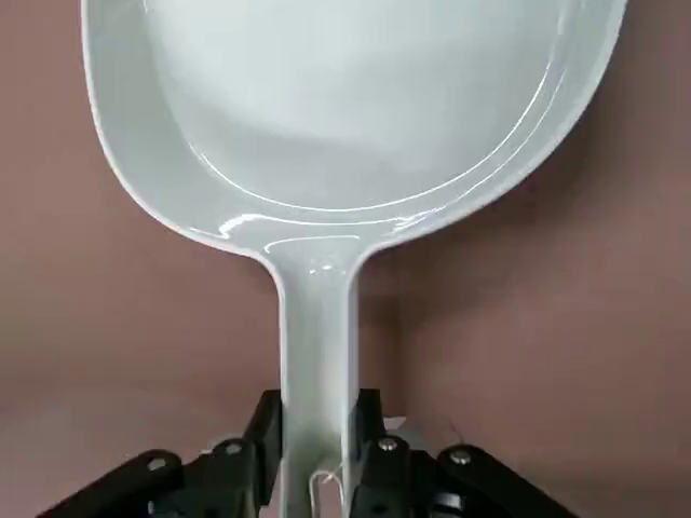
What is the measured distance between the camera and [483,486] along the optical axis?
91 mm

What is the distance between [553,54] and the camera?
0.570ft

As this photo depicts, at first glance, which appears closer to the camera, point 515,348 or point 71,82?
point 515,348

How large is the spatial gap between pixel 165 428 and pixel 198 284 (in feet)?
0.339

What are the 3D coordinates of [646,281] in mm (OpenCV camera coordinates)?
(131, 9, 182)

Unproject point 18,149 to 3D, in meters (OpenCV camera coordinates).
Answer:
(-0.205, -0.070, 0.259)

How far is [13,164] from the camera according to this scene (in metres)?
0.263

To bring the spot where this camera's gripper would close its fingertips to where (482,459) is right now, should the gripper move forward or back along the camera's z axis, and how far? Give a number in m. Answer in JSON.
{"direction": "back", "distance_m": 0.055}

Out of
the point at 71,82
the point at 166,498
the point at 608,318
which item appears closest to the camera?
the point at 166,498

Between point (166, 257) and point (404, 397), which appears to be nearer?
point (404, 397)

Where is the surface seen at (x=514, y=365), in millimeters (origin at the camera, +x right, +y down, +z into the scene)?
(82, 51, 203)

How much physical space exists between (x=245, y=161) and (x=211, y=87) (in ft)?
0.136

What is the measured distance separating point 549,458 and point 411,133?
0.174 metres

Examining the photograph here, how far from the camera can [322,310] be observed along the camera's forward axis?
158 mm

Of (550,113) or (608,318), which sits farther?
(608,318)

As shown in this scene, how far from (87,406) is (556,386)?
29.2 cm

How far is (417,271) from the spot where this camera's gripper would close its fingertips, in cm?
8.3

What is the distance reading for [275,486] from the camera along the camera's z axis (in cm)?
17.0

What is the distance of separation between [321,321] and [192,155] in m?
0.115

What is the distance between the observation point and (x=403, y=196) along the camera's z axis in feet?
0.653

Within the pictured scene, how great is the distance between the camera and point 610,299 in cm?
18.7

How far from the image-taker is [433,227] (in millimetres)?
151

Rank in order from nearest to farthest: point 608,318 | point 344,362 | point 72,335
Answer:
point 344,362 → point 608,318 → point 72,335

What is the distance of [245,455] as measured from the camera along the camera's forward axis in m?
0.105

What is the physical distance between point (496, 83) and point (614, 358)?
13.7 cm

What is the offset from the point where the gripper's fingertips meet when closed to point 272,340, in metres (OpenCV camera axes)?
(-0.033, -0.010, 0.078)

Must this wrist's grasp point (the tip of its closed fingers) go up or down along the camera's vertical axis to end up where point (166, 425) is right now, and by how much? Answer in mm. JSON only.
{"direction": "down", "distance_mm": 51}
